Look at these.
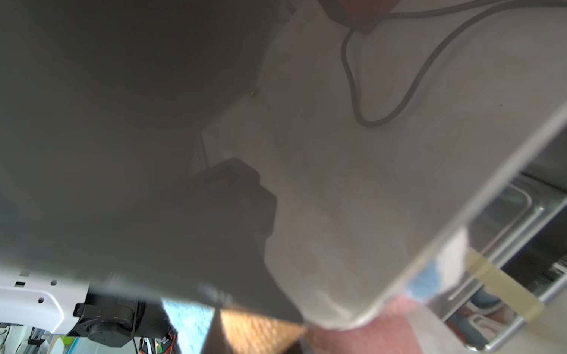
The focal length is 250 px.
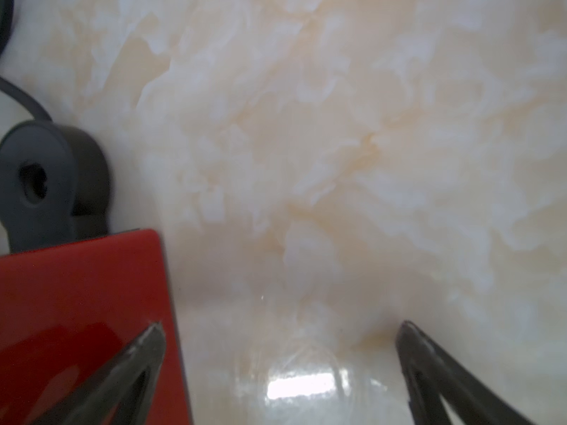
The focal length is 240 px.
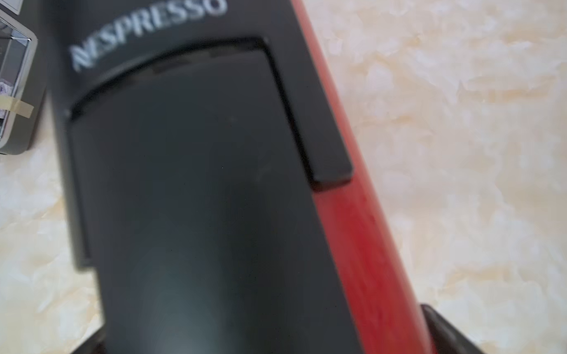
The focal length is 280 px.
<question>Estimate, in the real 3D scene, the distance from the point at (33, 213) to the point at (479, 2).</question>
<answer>Roughly 47.4 centimeters</answer>
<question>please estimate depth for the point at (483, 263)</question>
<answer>Roughly 23.3 centimeters</answer>
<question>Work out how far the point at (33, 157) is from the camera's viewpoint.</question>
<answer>Roughly 27.2 centimeters</answer>
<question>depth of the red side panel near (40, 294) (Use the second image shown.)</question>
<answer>Roughly 7.9 centimeters</answer>
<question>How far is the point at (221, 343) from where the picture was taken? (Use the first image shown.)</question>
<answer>Roughly 6.6 centimeters</answer>
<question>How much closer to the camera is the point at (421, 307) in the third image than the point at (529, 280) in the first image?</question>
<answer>9.2 centimeters</answer>
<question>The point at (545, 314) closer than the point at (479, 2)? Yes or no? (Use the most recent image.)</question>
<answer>Yes</answer>
